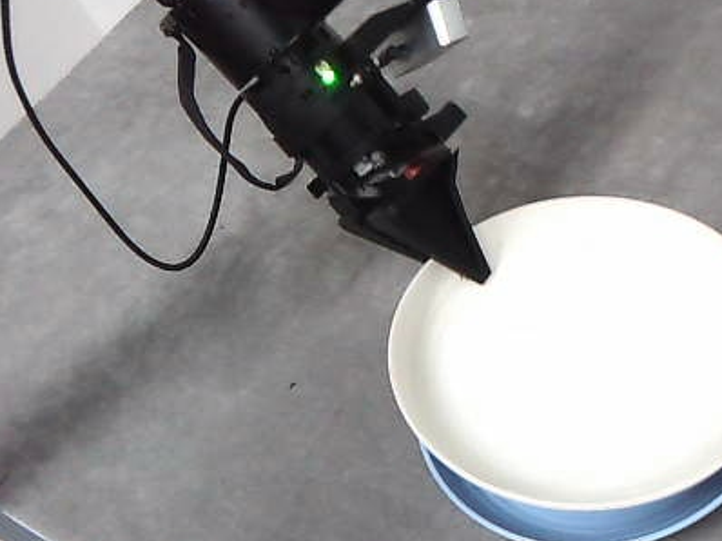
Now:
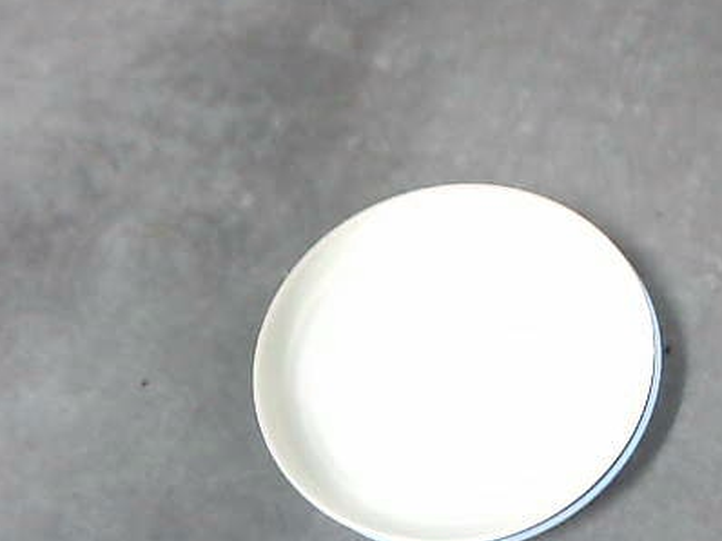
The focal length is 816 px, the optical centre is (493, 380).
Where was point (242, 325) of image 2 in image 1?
[382, 338]
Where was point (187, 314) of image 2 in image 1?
[334, 326]
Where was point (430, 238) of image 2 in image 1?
[562, 266]
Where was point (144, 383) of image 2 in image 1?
[292, 385]
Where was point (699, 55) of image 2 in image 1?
out of view
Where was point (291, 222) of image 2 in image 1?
hidden
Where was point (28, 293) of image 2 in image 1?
[195, 301]
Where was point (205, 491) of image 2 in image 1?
[339, 483]
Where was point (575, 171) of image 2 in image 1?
[703, 212]
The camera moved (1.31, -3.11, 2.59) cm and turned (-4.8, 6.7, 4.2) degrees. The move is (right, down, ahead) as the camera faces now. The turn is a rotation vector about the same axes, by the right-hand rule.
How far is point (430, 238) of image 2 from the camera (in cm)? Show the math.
Same point in image 1: (562, 266)
Lens distortion: small
Without the rotation = (562, 266) rotated by (4.8, -6.7, -4.2) degrees = (456, 194)
Disparity in y = 194 − 238 = -44 px
Pixels from centre = 194 − 380 = -186 px
Depth = (focal length × move down − pixels from centre × move ahead) ÷ disparity = (816 × (-3.11) − (-186) × 2.59) ÷ (-44) = (-2537.76 − (-481.74)) ÷ (-44) = -2056.02 ÷ (-44) = 46.7 cm
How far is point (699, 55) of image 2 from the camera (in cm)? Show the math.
Same point in image 1: out of view, so can't triangulate
Depth ≈ 50.7 cm
